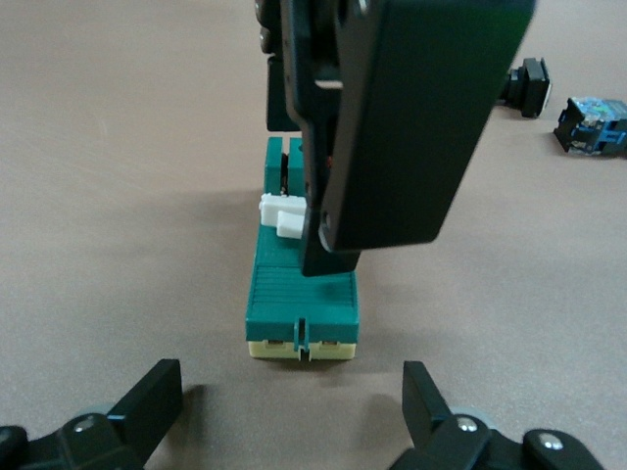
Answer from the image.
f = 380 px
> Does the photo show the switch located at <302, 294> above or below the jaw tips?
above
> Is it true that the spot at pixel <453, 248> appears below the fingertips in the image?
no
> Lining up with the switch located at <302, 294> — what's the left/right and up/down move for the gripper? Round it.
0 centimeters to the right; 4 centimeters up
